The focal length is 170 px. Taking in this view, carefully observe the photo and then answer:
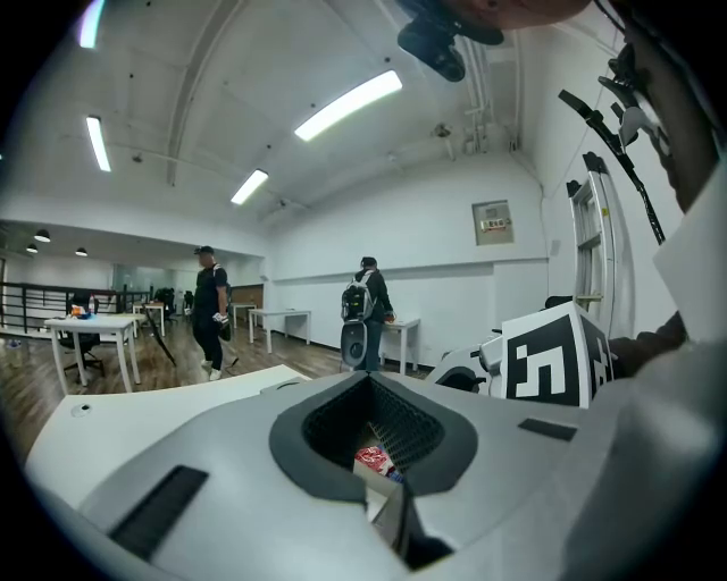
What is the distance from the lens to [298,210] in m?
3.71

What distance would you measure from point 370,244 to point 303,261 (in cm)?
163.3

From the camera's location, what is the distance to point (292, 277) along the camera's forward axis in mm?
3699

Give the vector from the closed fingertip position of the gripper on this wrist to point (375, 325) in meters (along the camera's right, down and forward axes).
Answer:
(0.093, 0.352, 1.728)

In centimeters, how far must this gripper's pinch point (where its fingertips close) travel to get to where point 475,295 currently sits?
226.4

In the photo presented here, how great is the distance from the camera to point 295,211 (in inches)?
147.76

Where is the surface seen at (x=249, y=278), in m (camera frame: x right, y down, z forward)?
(-3.700, -0.293, 4.852)

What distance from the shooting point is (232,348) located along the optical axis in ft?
8.68

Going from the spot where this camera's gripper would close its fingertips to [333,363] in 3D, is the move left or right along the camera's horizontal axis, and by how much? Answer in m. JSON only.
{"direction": "left", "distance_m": 0.511}

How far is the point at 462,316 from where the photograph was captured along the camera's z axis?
200.3 centimetres

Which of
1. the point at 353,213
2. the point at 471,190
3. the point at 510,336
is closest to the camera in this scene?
the point at 510,336

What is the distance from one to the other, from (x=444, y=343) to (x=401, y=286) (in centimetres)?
98.6

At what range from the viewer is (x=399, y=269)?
8.069 feet

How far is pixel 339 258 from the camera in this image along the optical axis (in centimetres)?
298.8

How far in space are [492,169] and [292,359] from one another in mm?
4060

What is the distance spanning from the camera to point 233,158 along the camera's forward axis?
2091mm

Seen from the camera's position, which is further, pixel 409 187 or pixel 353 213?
pixel 353 213

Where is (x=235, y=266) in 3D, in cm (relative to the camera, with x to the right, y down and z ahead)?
(-474.2, -79.2, 537.2)

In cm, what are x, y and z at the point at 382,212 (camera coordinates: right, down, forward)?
(25.1, -117.4, 255.4)

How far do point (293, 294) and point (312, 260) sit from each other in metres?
1.01

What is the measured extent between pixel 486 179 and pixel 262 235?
4923 mm

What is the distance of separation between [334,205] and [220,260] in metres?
5.28

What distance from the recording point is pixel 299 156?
2.27m

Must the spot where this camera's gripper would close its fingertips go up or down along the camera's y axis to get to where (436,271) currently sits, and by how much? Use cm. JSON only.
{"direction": "up", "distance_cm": 26.8}

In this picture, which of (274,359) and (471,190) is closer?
(471,190)

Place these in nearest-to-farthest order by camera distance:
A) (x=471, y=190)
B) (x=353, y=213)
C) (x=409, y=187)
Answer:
1. (x=471, y=190)
2. (x=409, y=187)
3. (x=353, y=213)

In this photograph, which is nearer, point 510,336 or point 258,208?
point 510,336
